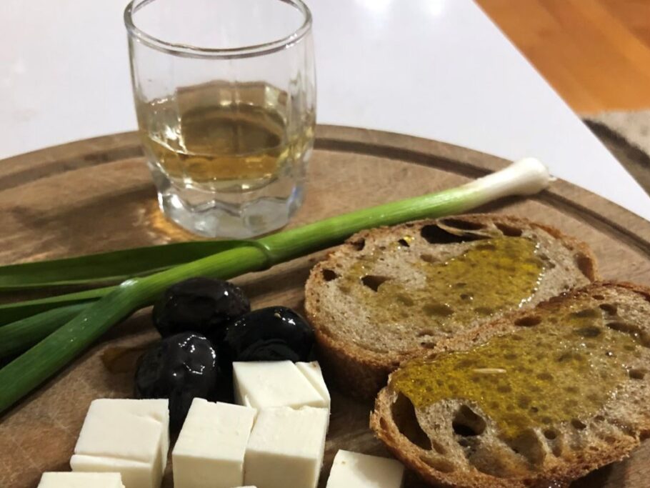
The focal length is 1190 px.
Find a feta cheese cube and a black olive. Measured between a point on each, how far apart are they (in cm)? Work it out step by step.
Feta cheese cube: at (279, 385), depth ≈ 35.0 cm
Black olive: at (178, 373), depth ≈ 34.9 cm
Difference in the image plane ≈ 3.0 cm
Depth difference = 35.0 - 34.9 = 0.1 cm
Total distance = √(difference in the image plane² + depth difference²) = √(3.0² + 0.1²) = 3.0 cm
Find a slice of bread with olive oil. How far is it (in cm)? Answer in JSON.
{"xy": [430, 288], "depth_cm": 39.3}
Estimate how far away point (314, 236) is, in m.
0.411
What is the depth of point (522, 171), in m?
0.449
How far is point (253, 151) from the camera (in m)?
0.408
